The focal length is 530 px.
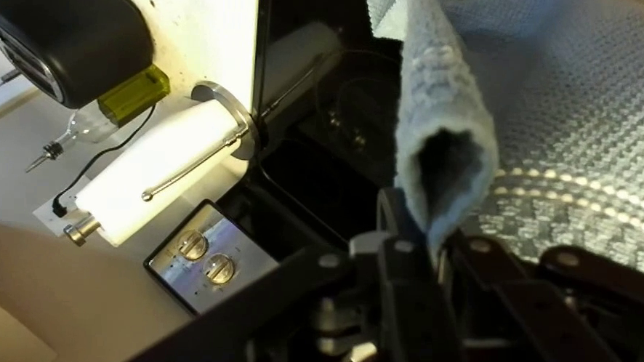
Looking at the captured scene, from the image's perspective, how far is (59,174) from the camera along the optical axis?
42.80 inches

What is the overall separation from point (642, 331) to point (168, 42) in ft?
3.104

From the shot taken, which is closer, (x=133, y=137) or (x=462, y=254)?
(x=462, y=254)

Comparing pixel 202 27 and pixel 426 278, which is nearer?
pixel 426 278

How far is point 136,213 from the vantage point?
0.851 m

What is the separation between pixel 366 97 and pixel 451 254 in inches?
22.79

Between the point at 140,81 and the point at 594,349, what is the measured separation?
1.047 metres

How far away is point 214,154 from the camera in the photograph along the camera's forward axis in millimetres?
924

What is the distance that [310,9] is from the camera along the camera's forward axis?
65.8cm

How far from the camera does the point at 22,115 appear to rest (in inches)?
45.09

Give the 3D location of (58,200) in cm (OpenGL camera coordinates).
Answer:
(-50.7, -3.7, -102.3)

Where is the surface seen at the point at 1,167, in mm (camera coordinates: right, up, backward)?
(-650, 27, -1078)

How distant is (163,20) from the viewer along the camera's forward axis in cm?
90.8

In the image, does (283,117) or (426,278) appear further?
(283,117)

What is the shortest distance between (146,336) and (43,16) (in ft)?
1.885

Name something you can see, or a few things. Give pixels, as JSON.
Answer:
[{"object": "towel", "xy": [607, 78]}]

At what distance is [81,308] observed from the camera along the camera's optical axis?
963mm

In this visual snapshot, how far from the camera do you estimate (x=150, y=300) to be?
0.978m
